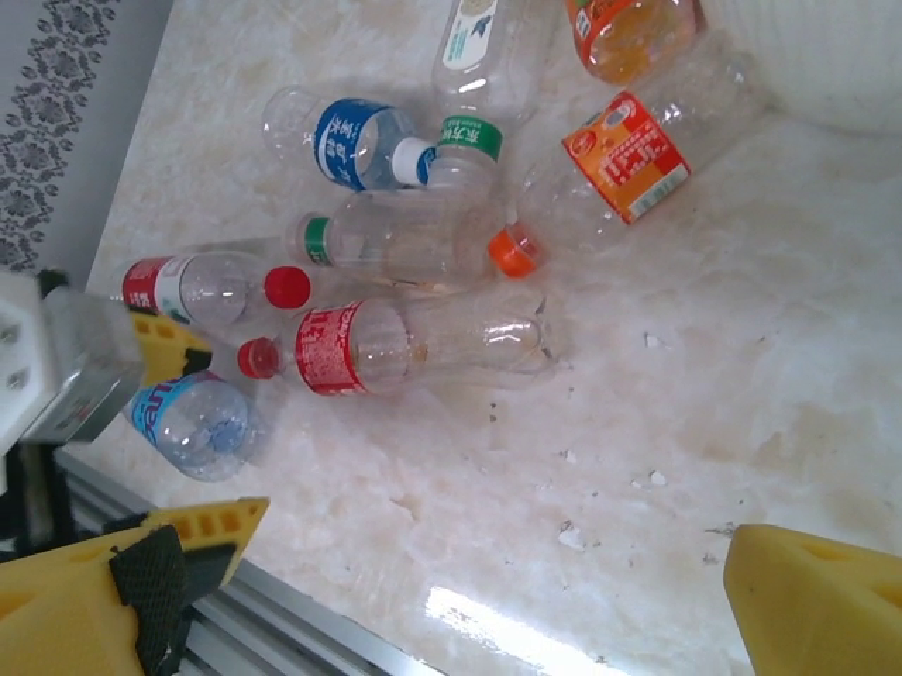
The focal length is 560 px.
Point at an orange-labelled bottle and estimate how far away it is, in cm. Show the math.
Pixel: (629, 155)
Opposite edges: (589, 121), (657, 201)
Apparent size = sqrt((657 - 589)^2 + (201 - 121)^2) = 105 px
Physical size ≈ 5.5 cm
Distance = focal length * physical size / apparent size = 560 * 5.5 / 105 = 29.3 cm
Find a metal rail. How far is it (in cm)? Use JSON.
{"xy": [283, 621], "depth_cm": 39.8}
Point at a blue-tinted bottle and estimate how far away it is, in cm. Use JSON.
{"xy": [198, 424], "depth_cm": 40.0}
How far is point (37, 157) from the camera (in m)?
0.657
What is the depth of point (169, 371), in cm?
30.3
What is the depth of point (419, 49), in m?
0.441
